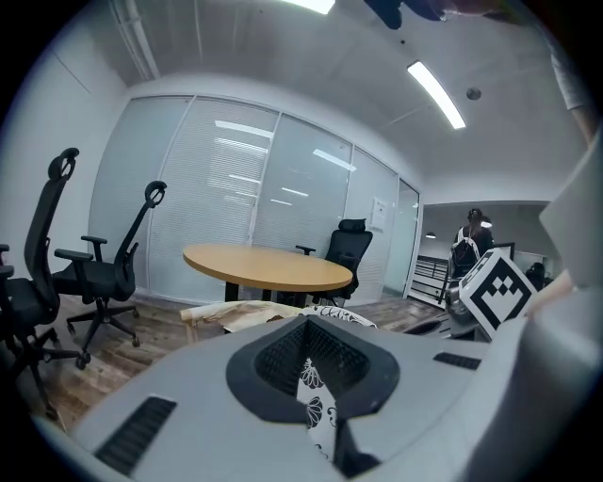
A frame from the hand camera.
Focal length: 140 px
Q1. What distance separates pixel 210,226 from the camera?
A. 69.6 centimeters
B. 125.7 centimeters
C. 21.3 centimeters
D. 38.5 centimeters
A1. B.

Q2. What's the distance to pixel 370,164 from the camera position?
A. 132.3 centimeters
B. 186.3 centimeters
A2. B.

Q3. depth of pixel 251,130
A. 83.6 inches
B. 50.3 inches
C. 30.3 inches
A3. B.

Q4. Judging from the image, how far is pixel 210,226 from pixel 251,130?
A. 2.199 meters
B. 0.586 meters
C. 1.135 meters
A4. C.

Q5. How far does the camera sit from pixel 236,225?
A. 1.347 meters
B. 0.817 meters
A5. A.

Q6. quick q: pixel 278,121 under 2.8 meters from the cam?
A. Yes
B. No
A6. A.

